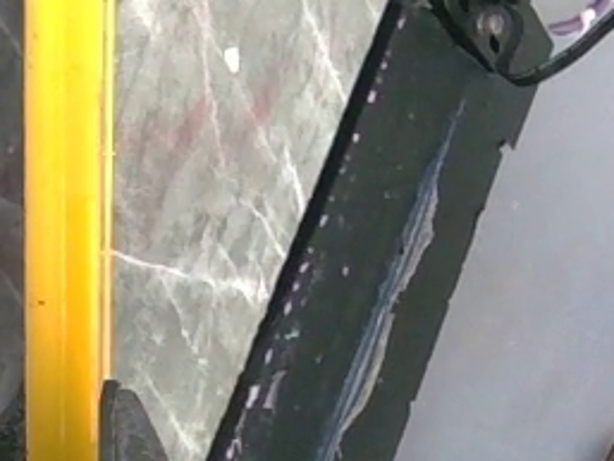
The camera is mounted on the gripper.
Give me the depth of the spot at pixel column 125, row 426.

118 mm.

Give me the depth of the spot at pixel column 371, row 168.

482 mm.

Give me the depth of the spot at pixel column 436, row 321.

537 mm.

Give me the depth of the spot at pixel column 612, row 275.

705 mm.

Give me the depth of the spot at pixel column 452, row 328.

552 mm.

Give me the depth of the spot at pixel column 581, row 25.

605 mm.

